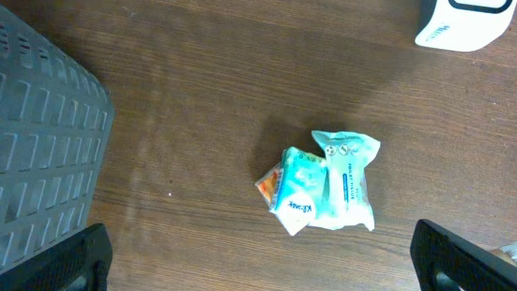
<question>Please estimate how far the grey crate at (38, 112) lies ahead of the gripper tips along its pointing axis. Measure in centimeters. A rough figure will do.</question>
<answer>Approx. 14cm.</answer>
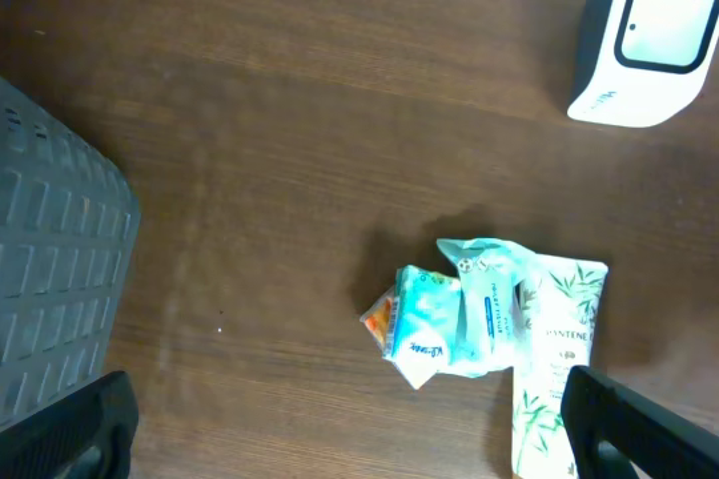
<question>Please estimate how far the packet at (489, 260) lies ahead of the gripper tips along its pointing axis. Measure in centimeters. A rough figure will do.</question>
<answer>Approx. 24cm.</answer>
